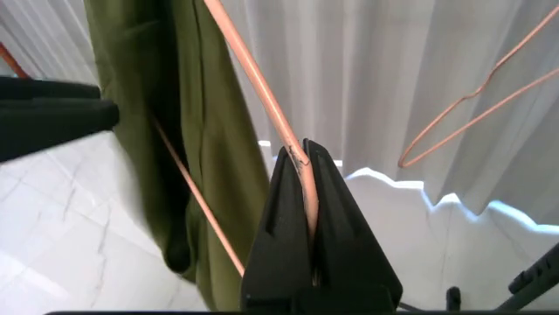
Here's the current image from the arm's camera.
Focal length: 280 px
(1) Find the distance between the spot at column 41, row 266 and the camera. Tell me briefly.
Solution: The depth is 1.3 m.
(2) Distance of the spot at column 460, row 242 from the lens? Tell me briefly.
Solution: Somewhere near 1.2 m.
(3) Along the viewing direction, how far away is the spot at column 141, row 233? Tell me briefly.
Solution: 1.4 m, roughly.
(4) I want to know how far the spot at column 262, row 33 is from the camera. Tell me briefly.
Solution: Maybe 1.2 m.
